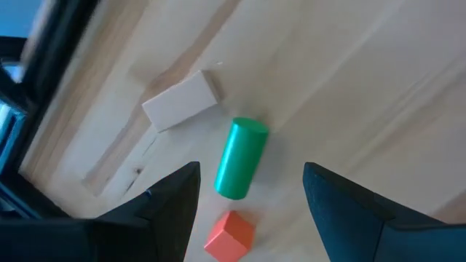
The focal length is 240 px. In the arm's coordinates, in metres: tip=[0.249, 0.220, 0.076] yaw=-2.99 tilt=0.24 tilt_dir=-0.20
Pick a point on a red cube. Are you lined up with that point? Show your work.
Red cube: at (229, 236)
Going straight down, the gripper lands at: (272, 127)
Error right in the picture ≈ -0.032 m
Error up in the picture ≈ -0.099 m
Picture right, in the arm's axes = (cos(yaw), sin(yaw)) = (cos(-2.99), sin(-2.99)) = (-0.989, -0.151)
Picture up, in the arm's axes = (-sin(yaw), cos(yaw)) = (0.151, -0.989)
Move = error right × picture right + error up × picture up = -0.032 × (-0.989, -0.151) + (-0.099) × (0.151, -0.989) = (0.017, 0.103) m
Target = tip + move = (0.249, 0.220) + (0.017, 0.103) = (0.266, 0.323) m
Distance to move = √(0.017² + 0.103²) = 0.104 m
Lined up (within 0.02 m)? 0.104 ≥ 0.02, so no
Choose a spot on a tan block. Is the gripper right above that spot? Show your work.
Tan block: at (183, 102)
Going straight down, the gripper lands at: (272, 127)
Error right in the picture ≈ -0.072 m
Error up in the picture ≈ 0.020 m
Picture right, in the arm's axes = (cos(yaw), sin(yaw)) = (cos(-2.99), sin(-2.99)) = (-0.989, -0.151)
Picture up, in the arm's axes = (-sin(yaw), cos(yaw)) = (0.151, -0.989)
Move = error right × picture right + error up × picture up = -0.072 × (-0.989, -0.151) + 0.020 × (0.151, -0.989) = (0.074, -0.009) m
Target = tip + move = (0.249, 0.220) + (0.074, -0.009) = (0.323, 0.211) m
Distance to move = √(0.074² + (-0.009)²) = 0.075 m
Lined up (within 0.02 m)? 0.075 ≥ 0.02, so no
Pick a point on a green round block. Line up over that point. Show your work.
Green round block: at (242, 159)
Going straight down, the gripper lands at: (272, 127)
Error right in the picture ≈ -0.020 m
Error up in the picture ≈ -0.021 m
Picture right, in the arm's axes = (cos(yaw), sin(yaw)) = (cos(-2.99), sin(-2.99)) = (-0.989, -0.151)
Picture up, in the arm's axes = (-sin(yaw), cos(yaw)) = (0.151, -0.989)
Move = error right × picture right + error up × picture up = -0.020 × (-0.989, -0.151) + (-0.021) × (0.151, -0.989) = (0.017, 0.024) m
Target = tip + move = (0.249, 0.220) + (0.017, 0.024) = (0.266, 0.244) m
Distance to move = √(0.017² + 0.024²) = 0.029 m
Already lined up (within 0.02 m)? 0.029 ≥ 0.02, so no
